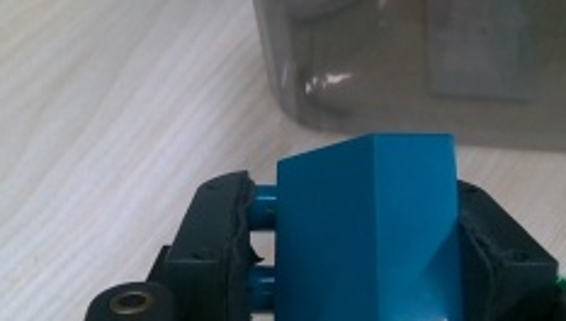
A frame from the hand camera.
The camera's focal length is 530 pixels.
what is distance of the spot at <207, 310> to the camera Estimated at 7.6 cm.
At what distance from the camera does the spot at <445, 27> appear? Its depth is about 15.3 cm.
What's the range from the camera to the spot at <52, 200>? The camera is 22.9 cm from the spot at <52, 200>.
